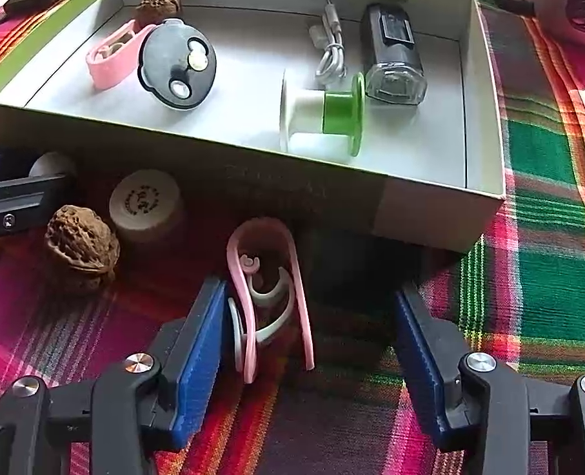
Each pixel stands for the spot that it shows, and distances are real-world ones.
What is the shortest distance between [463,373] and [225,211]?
0.102m

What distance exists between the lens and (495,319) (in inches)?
4.81

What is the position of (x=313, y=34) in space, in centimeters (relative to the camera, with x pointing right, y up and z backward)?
(1.1, 10.9, -19.4)

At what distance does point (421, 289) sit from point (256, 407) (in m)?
0.066

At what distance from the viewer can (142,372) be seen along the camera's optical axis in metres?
0.077

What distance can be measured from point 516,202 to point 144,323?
0.492 feet

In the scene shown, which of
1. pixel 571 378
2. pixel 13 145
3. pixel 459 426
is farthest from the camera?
pixel 13 145

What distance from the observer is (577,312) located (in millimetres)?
120

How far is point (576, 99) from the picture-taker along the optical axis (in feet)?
0.583

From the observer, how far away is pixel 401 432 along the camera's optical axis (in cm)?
10.7

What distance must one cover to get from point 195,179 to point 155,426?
9.1cm

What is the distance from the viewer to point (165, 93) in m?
0.158

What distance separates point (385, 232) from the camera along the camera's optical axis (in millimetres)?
135

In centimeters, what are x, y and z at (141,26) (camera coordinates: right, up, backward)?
(-9.2, 12.3, -19.9)

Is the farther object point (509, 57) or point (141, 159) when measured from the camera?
point (509, 57)

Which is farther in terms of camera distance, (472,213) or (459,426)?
(472,213)

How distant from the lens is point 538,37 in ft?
0.706

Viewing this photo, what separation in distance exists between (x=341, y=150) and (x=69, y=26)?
0.190 meters

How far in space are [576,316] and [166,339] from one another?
0.456 feet

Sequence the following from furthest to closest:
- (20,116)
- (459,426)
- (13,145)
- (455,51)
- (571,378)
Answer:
1. (455,51)
2. (13,145)
3. (20,116)
4. (571,378)
5. (459,426)

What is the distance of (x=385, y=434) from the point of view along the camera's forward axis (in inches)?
4.21

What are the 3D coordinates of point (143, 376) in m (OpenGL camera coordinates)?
(-0.031, -0.030, -0.076)
